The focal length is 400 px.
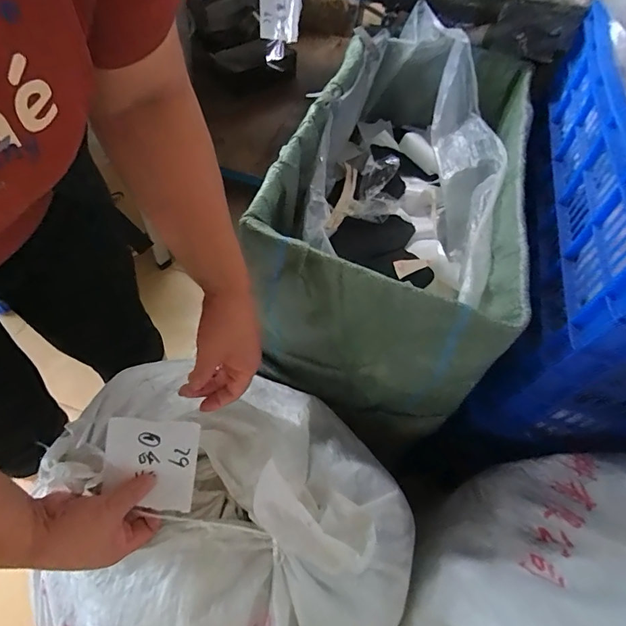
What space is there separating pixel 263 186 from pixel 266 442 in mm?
320

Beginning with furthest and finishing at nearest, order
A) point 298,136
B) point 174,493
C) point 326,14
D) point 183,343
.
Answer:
point 326,14 → point 183,343 → point 298,136 → point 174,493

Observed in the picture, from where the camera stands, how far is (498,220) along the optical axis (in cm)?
61.3

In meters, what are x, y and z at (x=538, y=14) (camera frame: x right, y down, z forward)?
(0.391, -0.520, 0.715)

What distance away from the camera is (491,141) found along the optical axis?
27.65 inches

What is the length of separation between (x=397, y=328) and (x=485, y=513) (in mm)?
303

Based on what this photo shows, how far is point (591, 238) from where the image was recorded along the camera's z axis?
1.693ft

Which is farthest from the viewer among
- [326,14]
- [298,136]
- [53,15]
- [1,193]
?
[326,14]

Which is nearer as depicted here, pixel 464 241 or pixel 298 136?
pixel 298 136

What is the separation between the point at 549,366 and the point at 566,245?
0.574 feet

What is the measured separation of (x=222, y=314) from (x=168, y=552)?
24.6 centimetres

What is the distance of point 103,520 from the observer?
0.354 m

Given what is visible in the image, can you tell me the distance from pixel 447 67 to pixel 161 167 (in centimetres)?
60.4

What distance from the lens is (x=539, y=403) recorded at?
2.027ft

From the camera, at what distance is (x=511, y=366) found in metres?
0.650

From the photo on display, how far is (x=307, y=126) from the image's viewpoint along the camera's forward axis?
2.031ft

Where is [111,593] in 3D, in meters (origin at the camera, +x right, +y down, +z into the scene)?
(-0.203, 0.282, 0.402)

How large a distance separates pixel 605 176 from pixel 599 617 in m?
0.484

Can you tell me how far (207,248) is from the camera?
1.265 feet

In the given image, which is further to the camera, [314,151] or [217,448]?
[314,151]

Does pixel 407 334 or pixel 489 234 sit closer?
pixel 407 334

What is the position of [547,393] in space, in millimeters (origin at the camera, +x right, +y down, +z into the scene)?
(331, 113, 596)

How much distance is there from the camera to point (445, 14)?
30.68 inches
